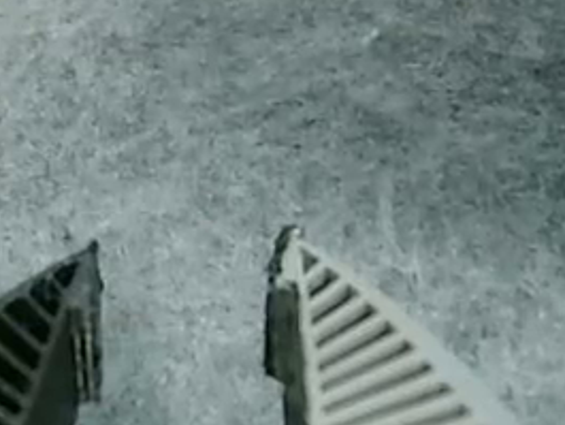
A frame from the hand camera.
Looking through the camera, the surface at (546, 379) is about 7 in away.
The surface at (301, 285) and the surface at (1, 112) are 5 in apart.
As for the surface at (1, 112) and the surface at (329, 304), the farther away is the surface at (1, 112).
